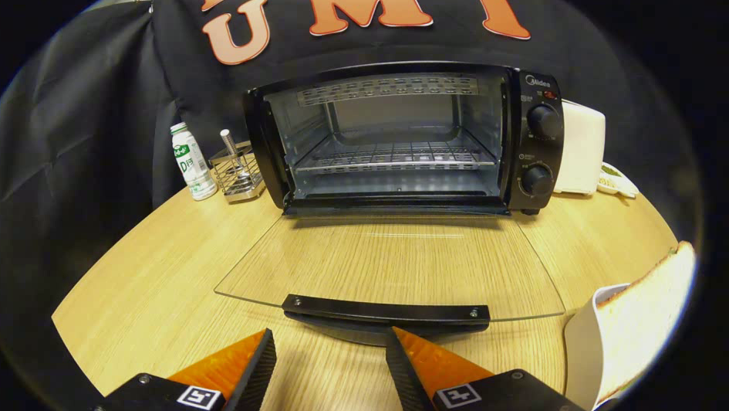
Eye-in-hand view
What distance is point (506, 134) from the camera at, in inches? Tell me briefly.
The estimated depth of point (506, 134) from the camera is 8.5 in.
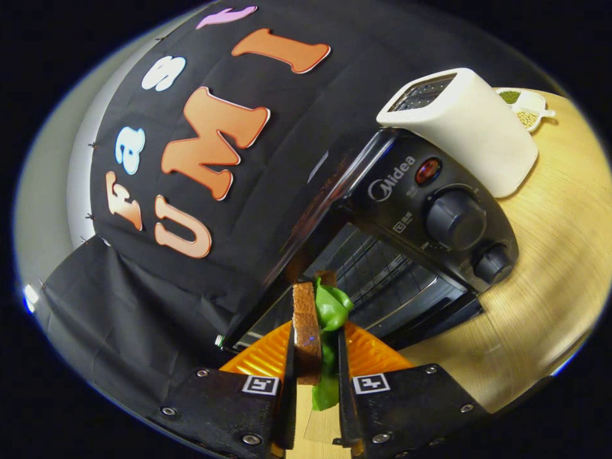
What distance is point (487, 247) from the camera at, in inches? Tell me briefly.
The estimated depth of point (487, 247) from the camera is 4.1 in.
